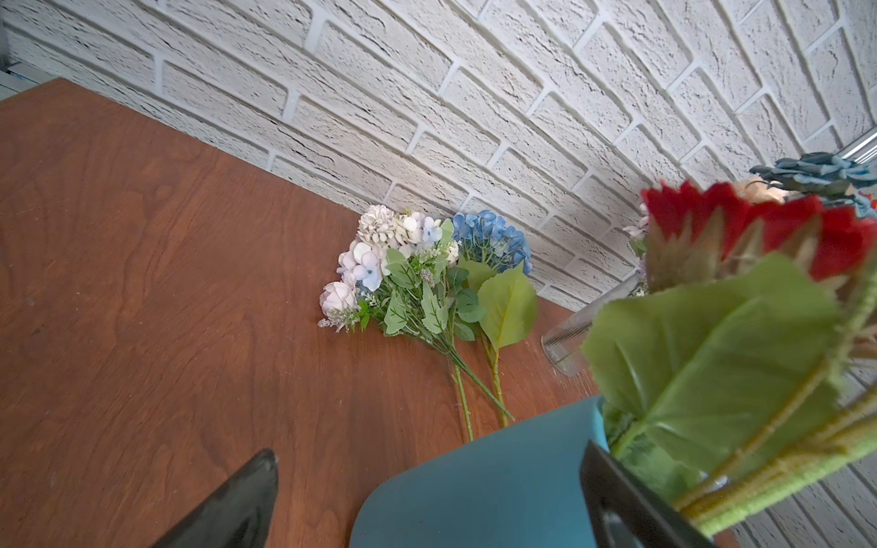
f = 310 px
The lateral shift required before the jaws line up with the lilac-white spray at pixel [393, 265] is 44 mm to the left.
Looking down the gripper's axis, the fingertips are behind the lilac-white spray at pixel [393, 265] by 265 mm.
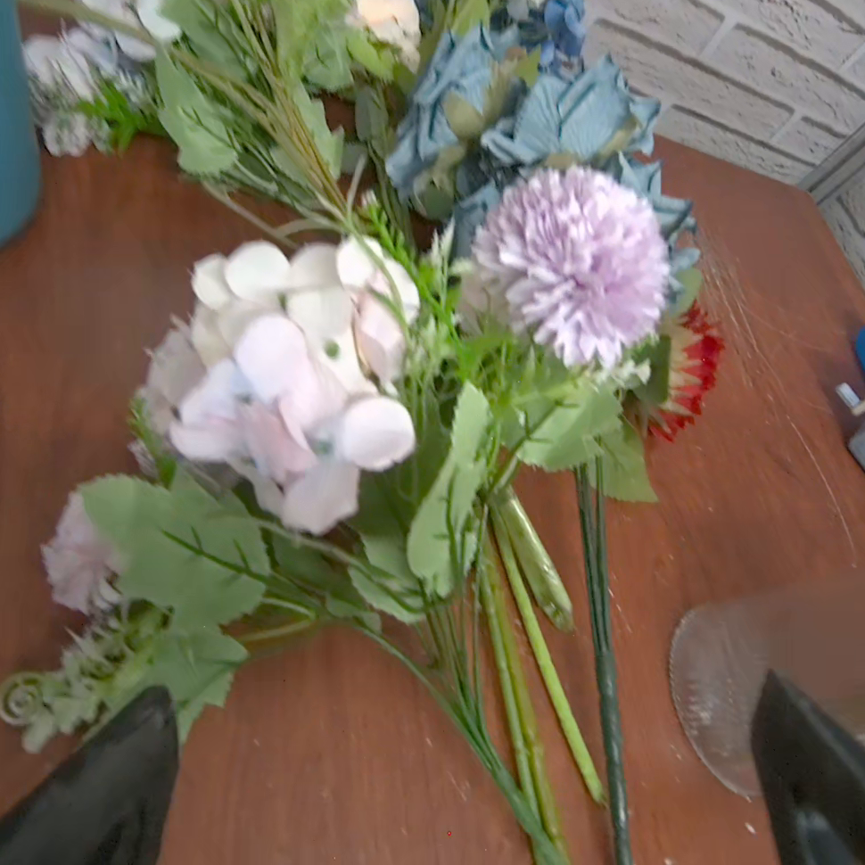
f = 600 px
The lateral shift required before the jaws line up with the lilac-white spray at pixel [293, 385] is 46 mm to the left.
Looking down the gripper's axis, the fingertips are behind the lilac-white spray at pixel [293, 385] by 76 mm.
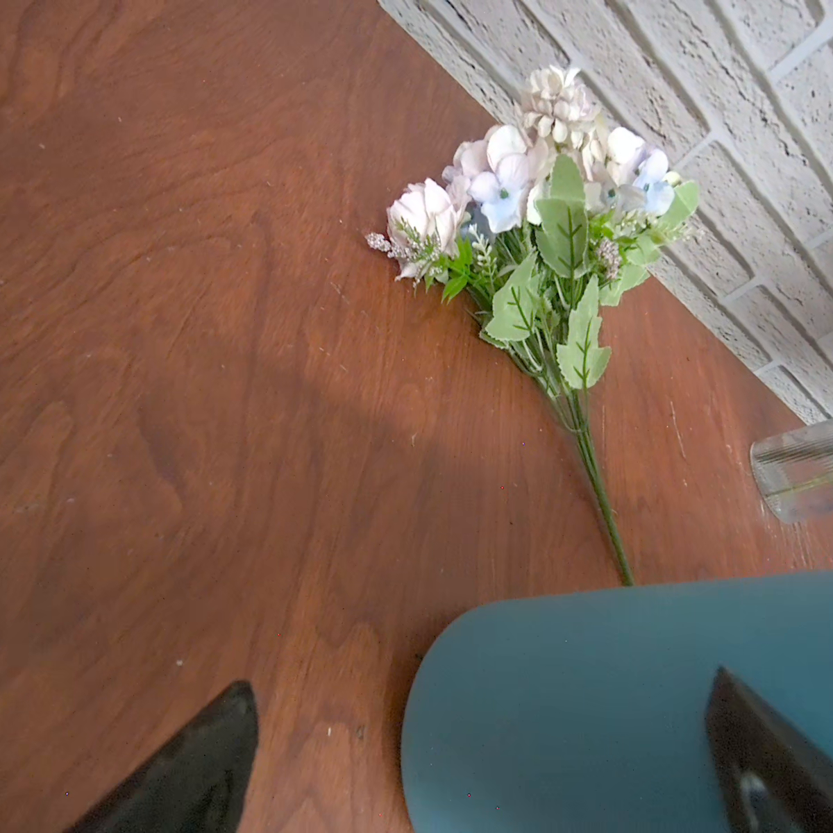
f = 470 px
The lateral shift required before the jaws line up with the lilac-white spray at pixel [550, 237] is 37 mm to the right.
Looking down the gripper's axis, the fingertips are behind the lilac-white spray at pixel [550, 237] by 222 mm.
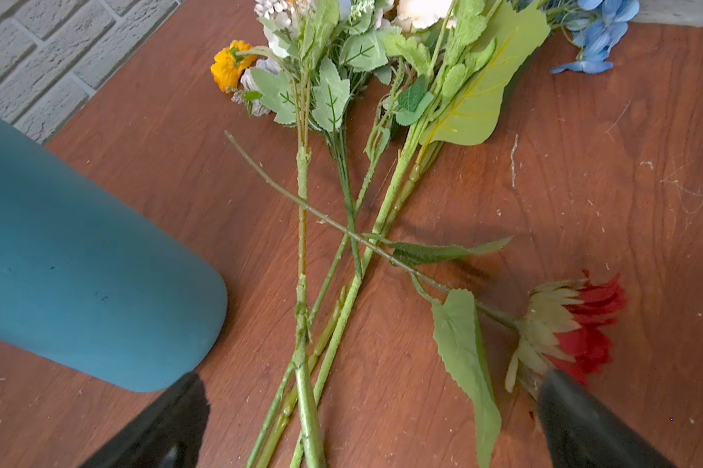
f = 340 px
The lateral shift required before the jaws line up with the red bloom at pixel [573, 325] is 96 mm to the right.
Looking down the gripper's axis, the fingertips are behind the red bloom at pixel [573, 325] by 60 mm.
